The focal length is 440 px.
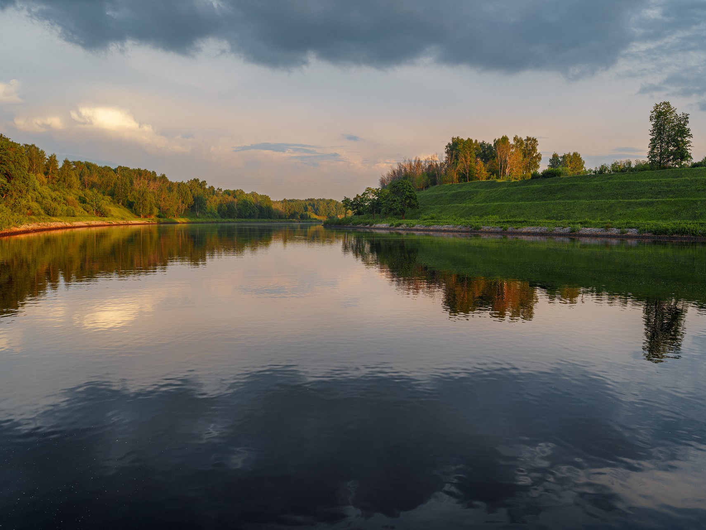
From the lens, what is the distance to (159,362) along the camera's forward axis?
13303 mm

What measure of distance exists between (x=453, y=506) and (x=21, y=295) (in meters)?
25.4

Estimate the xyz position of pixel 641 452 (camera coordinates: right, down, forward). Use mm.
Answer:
(5547, 3604, 8386)

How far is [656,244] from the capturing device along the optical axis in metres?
56.9

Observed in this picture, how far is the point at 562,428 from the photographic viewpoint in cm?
927

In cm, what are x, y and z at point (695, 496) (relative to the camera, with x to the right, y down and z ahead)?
(560, 378, 711)

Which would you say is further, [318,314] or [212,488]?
[318,314]

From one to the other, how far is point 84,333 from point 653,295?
89.0ft

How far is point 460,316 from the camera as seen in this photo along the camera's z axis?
63.2 ft

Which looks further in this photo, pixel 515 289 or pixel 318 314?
pixel 515 289

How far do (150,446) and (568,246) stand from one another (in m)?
57.2

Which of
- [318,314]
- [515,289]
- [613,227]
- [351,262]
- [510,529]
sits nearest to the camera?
[510,529]

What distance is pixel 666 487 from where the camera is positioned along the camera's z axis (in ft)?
24.0

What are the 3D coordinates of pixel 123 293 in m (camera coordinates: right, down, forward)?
(-12.57, 1.56, 24.18)

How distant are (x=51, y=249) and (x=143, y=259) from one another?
15010 mm

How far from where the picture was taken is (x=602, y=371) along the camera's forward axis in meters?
12.6

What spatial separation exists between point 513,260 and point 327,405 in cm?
3407

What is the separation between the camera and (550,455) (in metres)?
8.23

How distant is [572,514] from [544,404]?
396 cm

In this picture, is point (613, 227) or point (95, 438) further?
point (613, 227)

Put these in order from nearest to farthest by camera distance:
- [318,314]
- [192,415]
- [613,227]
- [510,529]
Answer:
1. [510,529]
2. [192,415]
3. [318,314]
4. [613,227]

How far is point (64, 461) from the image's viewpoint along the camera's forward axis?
7.97 meters

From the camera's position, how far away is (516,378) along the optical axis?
1204 centimetres
